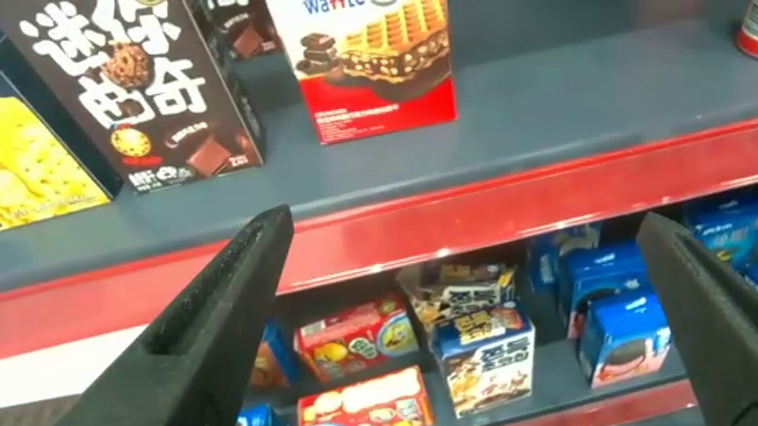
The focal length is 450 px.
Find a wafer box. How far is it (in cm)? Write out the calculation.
Pixel: (369, 61)
Endpoints: (294, 72), (450, 59)
Span in pixels = sqrt((450 - 294)^2 + (72 - 59)^2) = 157 px
Physical span: about 9.5 cm
Distance from the camera = focal length * physical span / span in pixels = 450 * 9.5 / 157 = 27.2 cm
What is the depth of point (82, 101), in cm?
25.2
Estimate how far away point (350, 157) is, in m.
0.297
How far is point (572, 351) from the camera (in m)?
0.622
